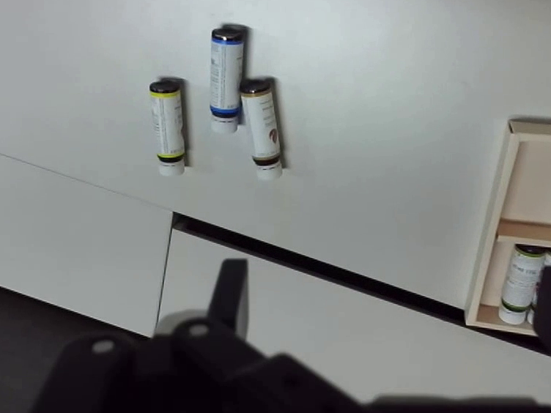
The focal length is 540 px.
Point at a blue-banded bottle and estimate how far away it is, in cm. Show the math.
Location: (225, 75)
Edge pixels: (222, 122), (229, 23)
Size in the image = sqrt((229 - 222)^2 + (122 - 23)^2) = 99 px
Actual size: about 7.4 cm
Distance = focal length * actual size / size in the image = 540 * 7.4 / 99 = 40.4 cm
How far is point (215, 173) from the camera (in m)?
0.475
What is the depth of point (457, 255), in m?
0.466
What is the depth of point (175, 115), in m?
0.436
